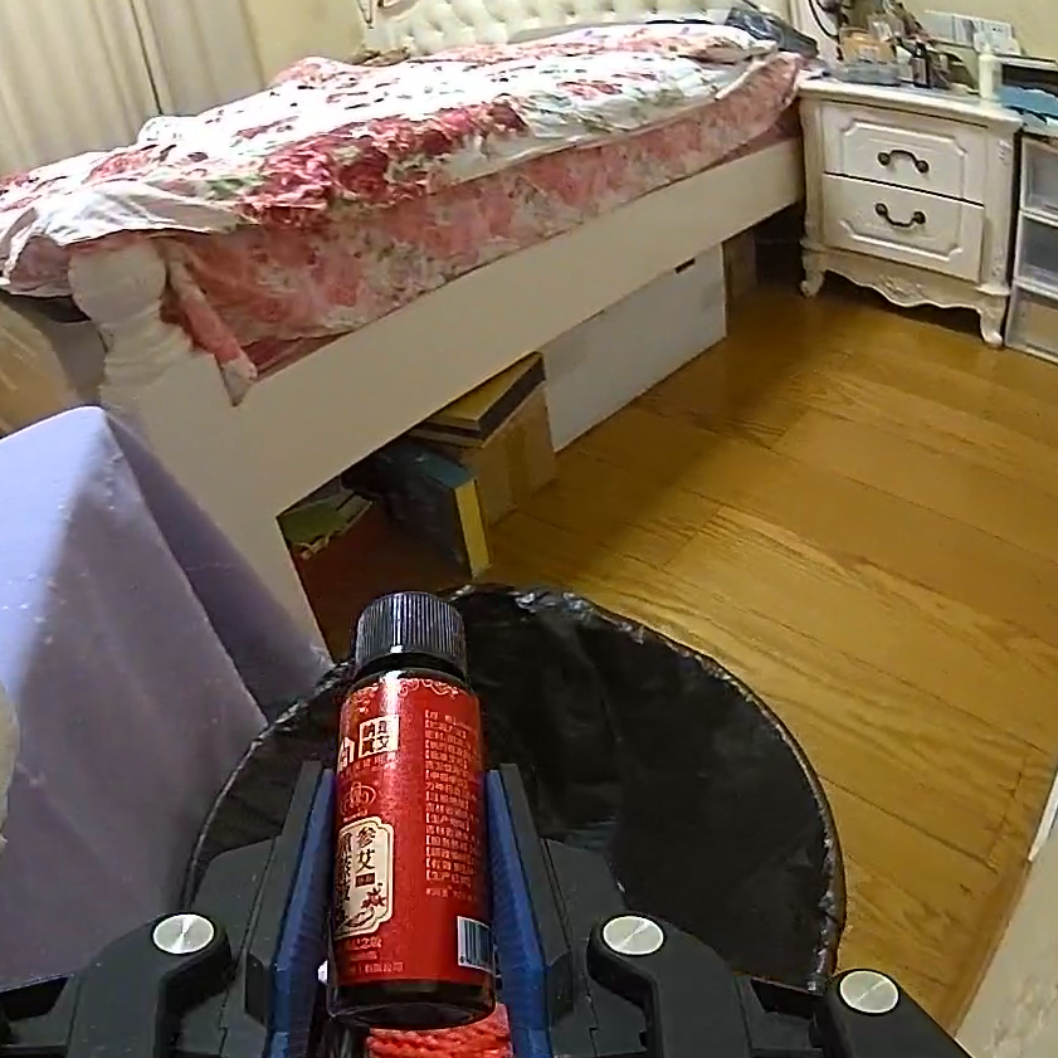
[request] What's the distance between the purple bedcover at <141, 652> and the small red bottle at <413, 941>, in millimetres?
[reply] That's roughly 274 millimetres.
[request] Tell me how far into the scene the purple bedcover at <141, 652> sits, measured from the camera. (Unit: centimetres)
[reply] Estimated at 33.5 centimetres.
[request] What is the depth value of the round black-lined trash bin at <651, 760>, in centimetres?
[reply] Roughly 34.8 centimetres from the viewpoint.
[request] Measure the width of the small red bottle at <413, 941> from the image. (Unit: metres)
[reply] roughly 0.021 metres
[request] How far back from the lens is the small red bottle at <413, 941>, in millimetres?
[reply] Estimated at 91 millimetres.
